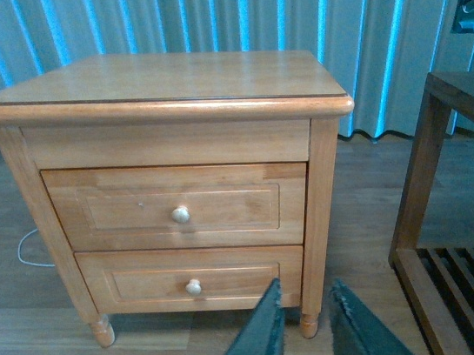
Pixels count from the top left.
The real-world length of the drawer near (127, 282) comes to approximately 0.368 m.
